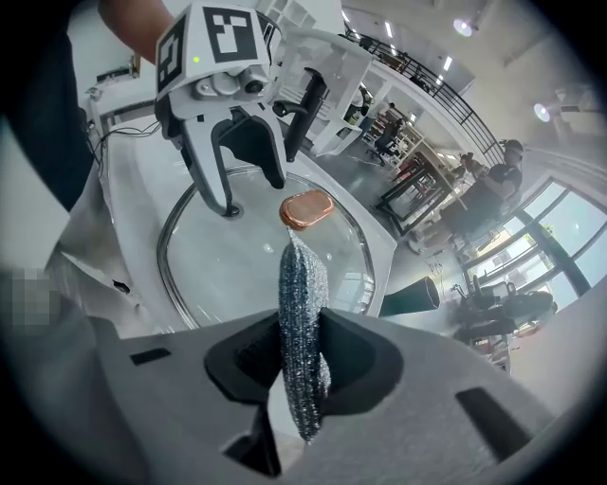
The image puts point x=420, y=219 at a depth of 131cm.
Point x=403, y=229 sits 153cm from the camera.
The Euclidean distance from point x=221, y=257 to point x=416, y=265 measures 192cm.
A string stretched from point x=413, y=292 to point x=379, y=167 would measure 333cm.
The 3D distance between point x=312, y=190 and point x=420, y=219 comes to 171cm.
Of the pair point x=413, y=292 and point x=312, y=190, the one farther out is point x=413, y=292.
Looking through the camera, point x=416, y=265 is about 143cm away.
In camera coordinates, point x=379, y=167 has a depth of 310cm.
